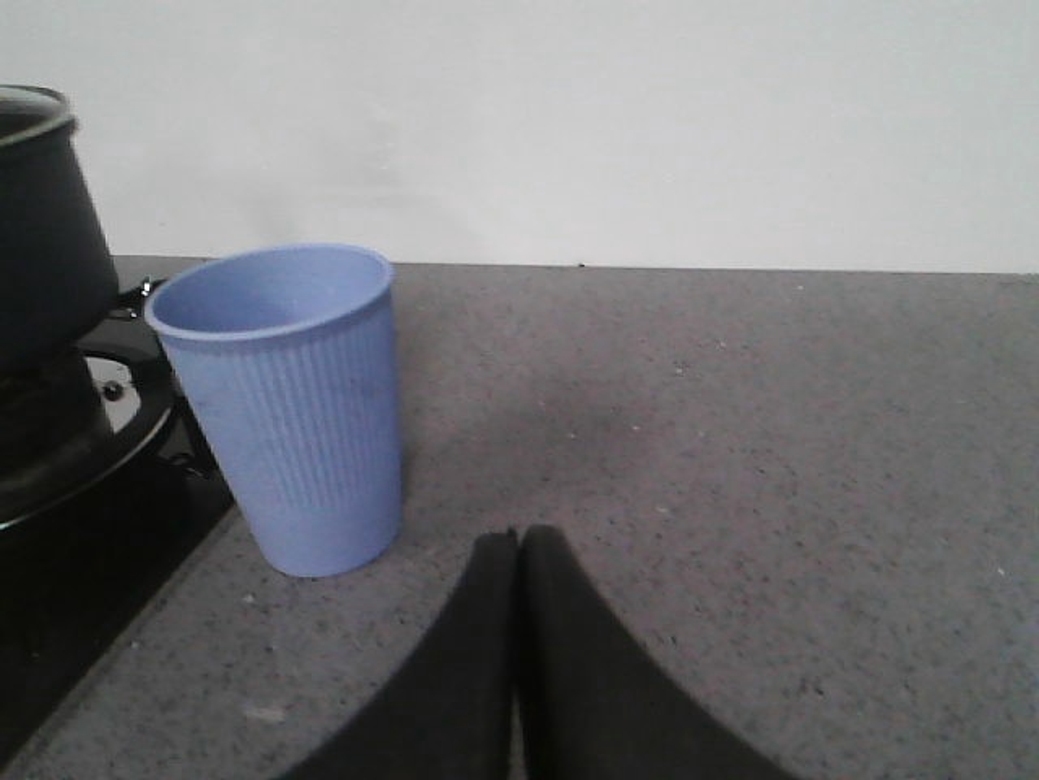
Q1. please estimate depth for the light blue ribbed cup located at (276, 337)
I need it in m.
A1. roughly 0.239 meters

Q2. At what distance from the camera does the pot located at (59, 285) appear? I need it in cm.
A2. roughly 33.8 centimeters

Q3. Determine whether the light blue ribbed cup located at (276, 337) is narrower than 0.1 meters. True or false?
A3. true

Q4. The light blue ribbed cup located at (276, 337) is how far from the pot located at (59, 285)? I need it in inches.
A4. roughly 6.3 inches

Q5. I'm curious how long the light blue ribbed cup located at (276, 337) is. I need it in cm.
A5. roughly 12.4 centimeters

